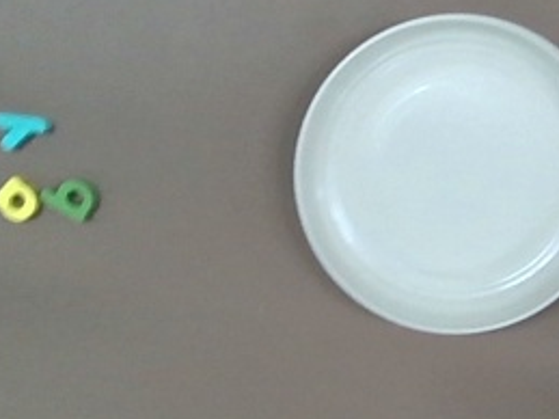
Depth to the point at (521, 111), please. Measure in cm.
50.6
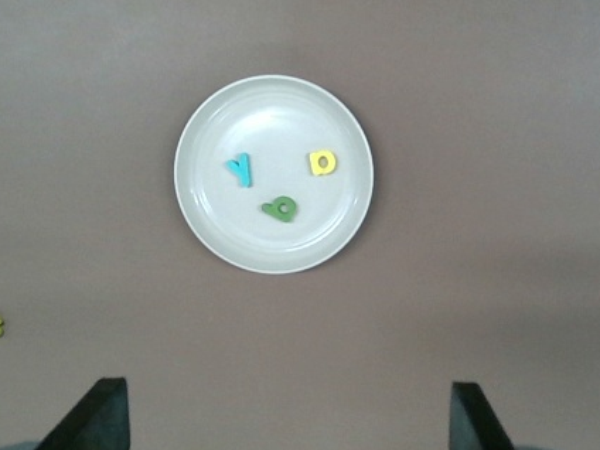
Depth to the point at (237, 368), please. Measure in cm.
61.4
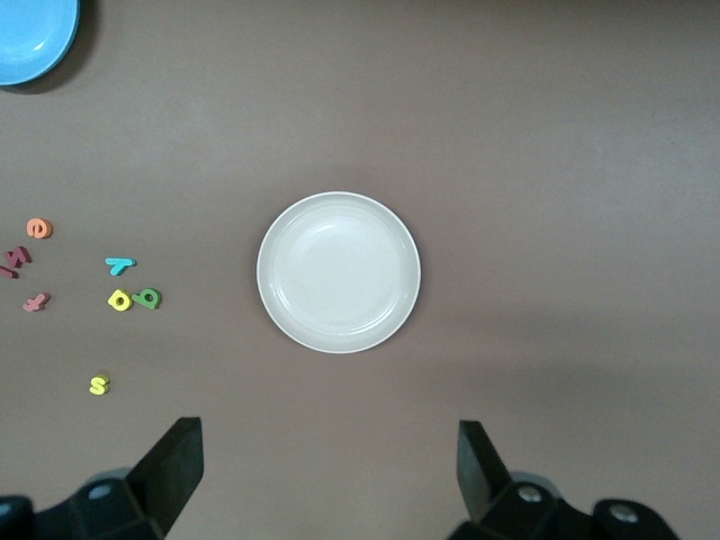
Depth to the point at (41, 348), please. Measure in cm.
58.1
